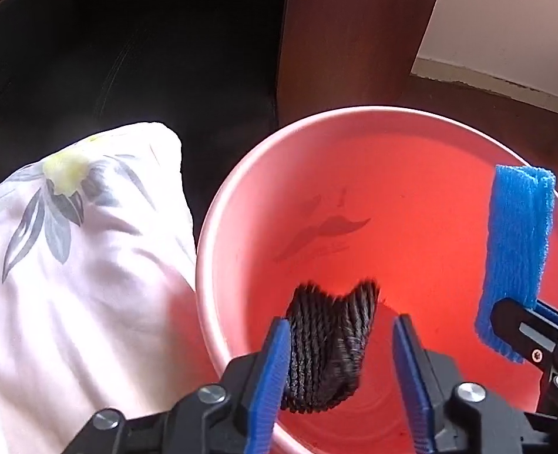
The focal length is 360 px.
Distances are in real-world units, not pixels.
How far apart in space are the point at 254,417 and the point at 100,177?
0.184 meters

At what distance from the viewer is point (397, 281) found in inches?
13.54

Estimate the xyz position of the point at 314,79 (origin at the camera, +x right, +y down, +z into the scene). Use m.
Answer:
(0.042, -0.196, 0.454)

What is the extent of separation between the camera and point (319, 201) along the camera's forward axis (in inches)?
10.30

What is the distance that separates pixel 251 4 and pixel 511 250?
77.4 cm

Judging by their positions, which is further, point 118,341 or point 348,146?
point 348,146

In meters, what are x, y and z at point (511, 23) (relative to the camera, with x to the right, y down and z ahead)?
(0.795, -0.755, 0.953)

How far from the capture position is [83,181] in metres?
0.205

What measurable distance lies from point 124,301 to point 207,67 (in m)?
0.462

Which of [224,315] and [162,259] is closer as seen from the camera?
[224,315]

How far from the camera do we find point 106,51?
56.8cm

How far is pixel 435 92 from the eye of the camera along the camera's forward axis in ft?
3.792

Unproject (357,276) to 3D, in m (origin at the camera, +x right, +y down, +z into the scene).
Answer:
(0.077, 0.049, 0.349)

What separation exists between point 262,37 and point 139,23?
28.2 cm

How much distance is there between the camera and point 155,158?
0.243 metres

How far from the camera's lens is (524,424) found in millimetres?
59

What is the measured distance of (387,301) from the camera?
14.47 inches

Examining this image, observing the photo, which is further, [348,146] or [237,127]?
[237,127]

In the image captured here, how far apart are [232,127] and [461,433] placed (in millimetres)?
476

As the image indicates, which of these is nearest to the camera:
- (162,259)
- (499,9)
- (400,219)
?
(162,259)

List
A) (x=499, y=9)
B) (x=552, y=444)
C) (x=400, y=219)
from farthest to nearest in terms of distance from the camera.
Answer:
1. (x=499, y=9)
2. (x=400, y=219)
3. (x=552, y=444)

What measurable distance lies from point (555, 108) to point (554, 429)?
5.638 feet

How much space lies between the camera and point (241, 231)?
0.192 m
